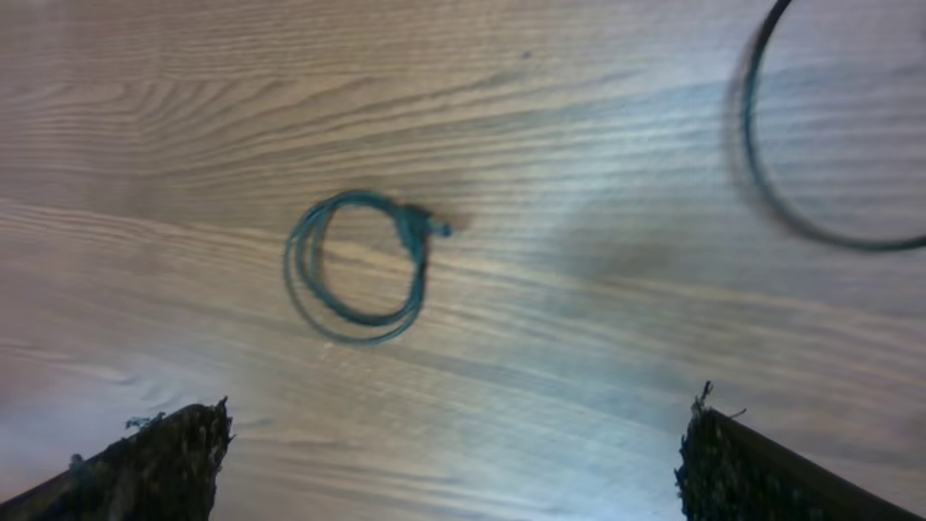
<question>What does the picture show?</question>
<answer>A robot gripper's two dark, rough-tipped fingers are over a wood-grain surface with a coiled dark cable on it and part of another black cable at the edge.</answer>
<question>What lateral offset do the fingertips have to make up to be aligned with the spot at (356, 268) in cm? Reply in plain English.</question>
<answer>Roughly 7.8cm left for the spot at (356, 268).</answer>
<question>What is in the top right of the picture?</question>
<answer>Part of a black cable</answer>
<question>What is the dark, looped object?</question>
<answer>A coiled cable</answer>
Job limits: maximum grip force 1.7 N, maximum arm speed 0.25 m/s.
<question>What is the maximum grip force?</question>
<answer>1.7 N</answer>
